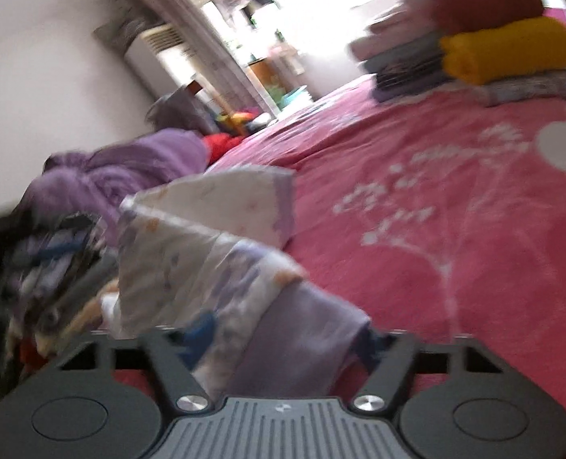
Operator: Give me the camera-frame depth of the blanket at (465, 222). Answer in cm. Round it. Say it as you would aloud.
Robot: Seventeen centimetres.
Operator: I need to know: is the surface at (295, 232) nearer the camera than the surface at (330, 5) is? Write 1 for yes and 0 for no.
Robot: 1
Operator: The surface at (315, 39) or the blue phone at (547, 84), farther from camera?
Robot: Not in this picture.
